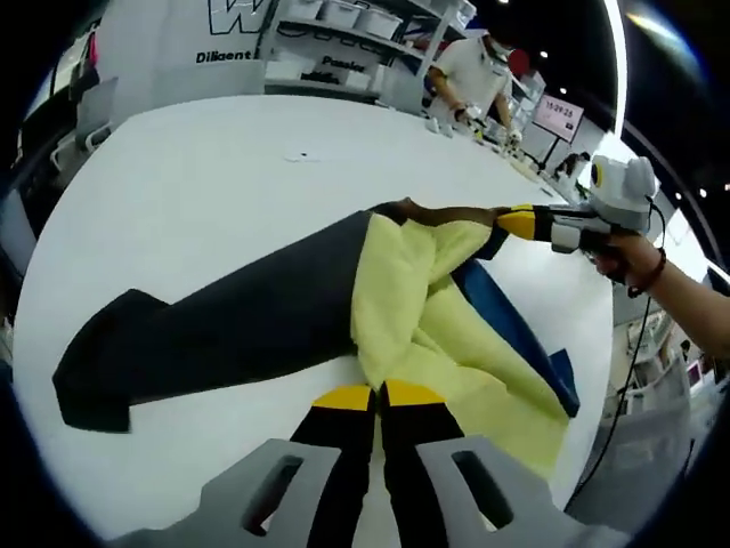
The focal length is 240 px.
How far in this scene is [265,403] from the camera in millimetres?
121

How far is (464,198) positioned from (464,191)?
1.56 inches

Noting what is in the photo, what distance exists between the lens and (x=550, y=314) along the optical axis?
0.275 metres

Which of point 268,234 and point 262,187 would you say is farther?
point 262,187

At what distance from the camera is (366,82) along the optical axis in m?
1.784

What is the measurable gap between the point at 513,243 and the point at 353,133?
0.413 metres

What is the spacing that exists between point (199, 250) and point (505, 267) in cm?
36.7

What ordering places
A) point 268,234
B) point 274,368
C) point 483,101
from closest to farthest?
point 274,368, point 268,234, point 483,101

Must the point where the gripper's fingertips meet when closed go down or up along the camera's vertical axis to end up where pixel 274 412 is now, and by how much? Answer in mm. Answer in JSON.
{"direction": "down", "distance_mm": 32}

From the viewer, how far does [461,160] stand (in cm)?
63.9

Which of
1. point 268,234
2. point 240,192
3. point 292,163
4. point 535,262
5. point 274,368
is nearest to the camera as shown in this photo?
point 274,368

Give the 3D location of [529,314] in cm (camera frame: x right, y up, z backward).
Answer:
(20.2, -5.1, -25.7)

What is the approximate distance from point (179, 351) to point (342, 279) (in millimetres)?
124

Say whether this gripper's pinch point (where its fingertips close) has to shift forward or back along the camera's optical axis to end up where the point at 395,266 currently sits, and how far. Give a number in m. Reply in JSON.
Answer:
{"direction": "forward", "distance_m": 0.041}

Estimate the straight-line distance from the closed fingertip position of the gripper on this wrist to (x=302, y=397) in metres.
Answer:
0.048

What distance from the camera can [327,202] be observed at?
0.883ft

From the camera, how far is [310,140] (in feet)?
1.274

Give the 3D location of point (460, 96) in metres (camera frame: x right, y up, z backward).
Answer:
(0.509, 1.013, -1.037)

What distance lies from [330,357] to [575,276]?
563mm

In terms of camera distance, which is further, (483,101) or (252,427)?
(483,101)

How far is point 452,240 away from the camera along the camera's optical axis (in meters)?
0.198

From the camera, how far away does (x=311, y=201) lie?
262 mm

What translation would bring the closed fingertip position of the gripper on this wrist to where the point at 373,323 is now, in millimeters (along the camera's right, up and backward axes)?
(4, 21, -19)

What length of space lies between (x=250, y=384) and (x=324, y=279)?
8.7cm

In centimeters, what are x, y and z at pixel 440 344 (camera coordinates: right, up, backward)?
(5.2, -5.2, -17.1)

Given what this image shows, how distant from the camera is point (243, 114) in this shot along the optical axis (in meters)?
0.427

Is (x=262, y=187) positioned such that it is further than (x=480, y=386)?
Yes
